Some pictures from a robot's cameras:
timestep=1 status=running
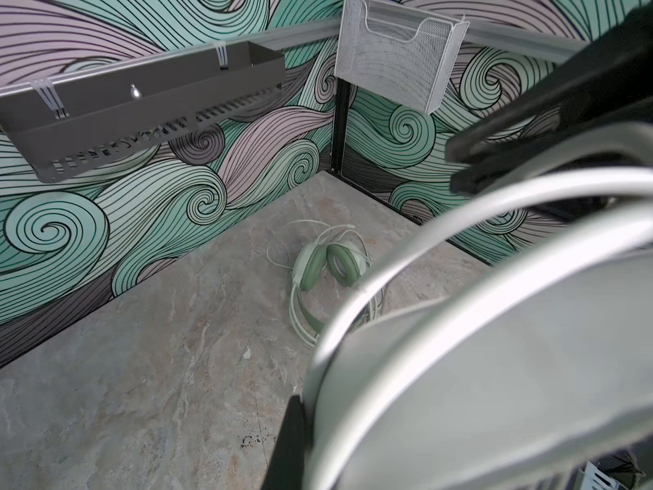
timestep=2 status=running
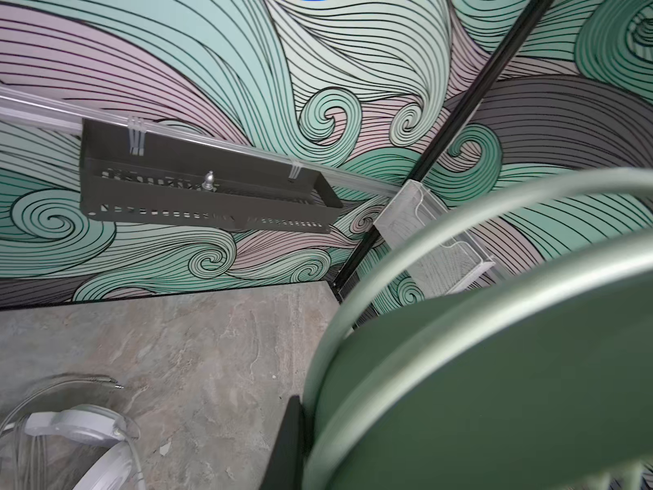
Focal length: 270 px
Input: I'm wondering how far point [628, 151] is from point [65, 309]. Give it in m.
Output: 1.090 m
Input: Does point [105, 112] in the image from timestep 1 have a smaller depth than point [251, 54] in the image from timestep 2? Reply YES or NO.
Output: YES
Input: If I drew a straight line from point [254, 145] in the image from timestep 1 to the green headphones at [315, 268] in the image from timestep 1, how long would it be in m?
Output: 0.365 m
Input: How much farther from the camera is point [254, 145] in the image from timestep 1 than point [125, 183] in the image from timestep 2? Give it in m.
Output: 0.414 m
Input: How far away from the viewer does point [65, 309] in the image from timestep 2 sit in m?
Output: 0.524 m
